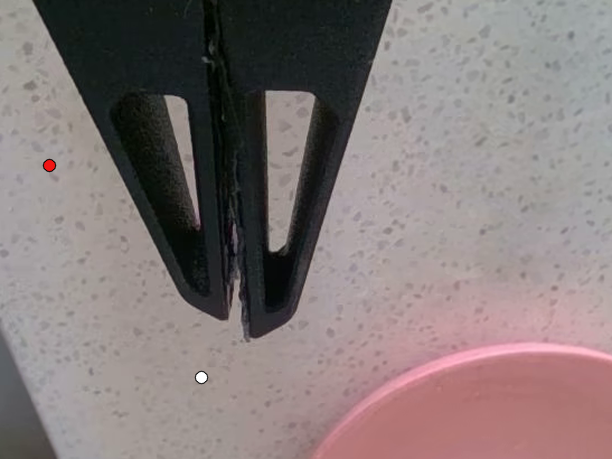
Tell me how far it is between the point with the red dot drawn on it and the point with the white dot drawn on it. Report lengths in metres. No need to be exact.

Around 0.11 m.

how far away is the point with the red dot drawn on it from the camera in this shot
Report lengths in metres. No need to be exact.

Around 0.28 m.

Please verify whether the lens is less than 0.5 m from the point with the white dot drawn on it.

Yes.

